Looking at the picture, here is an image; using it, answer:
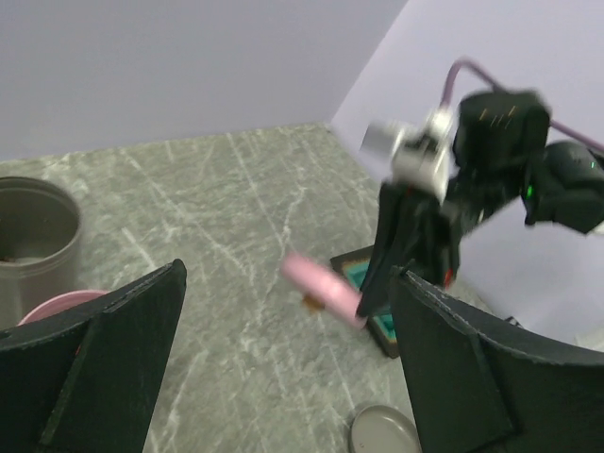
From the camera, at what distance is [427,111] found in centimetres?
89.7

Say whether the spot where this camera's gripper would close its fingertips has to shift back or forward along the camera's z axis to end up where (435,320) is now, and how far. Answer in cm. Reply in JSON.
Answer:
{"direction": "back", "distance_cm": 5.2}

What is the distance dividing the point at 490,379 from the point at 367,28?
3.058 feet

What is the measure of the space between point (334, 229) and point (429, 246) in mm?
463

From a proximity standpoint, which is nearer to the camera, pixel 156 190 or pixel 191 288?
pixel 191 288

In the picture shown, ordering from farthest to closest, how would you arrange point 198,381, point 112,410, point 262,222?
point 262,222 > point 198,381 > point 112,410

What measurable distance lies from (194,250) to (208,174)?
18.6cm

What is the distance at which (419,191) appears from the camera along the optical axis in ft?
1.046

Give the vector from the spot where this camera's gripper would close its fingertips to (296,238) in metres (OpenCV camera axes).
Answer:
(-0.002, 0.001, 0.568)

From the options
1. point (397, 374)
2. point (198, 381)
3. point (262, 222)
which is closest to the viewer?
point (198, 381)

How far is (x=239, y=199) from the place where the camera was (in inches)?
27.90

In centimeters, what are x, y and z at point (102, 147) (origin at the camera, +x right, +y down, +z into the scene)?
(-34.3, -14.1, 63.5)

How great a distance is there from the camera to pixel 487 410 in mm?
70

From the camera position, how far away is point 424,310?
10.6 centimetres

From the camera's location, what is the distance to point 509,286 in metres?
0.880

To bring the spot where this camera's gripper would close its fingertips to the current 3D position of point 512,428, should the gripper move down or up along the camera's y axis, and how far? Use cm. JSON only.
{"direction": "down", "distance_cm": 1.8}

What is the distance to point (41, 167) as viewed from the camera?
1.826 feet

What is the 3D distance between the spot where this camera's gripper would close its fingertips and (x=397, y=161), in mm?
185

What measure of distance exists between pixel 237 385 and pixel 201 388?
0.048m

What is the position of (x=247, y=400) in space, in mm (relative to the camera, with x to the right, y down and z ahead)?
(-70, 227, 487)

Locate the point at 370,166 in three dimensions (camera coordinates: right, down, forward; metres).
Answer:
(0.195, -0.175, 1.037)

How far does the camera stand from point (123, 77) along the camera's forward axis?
562mm

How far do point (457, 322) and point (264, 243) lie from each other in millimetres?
593

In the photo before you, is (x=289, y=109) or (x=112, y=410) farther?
(x=289, y=109)

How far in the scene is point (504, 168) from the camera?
33.7 cm

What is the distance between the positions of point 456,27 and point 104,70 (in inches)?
28.18

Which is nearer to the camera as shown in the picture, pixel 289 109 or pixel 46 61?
pixel 46 61
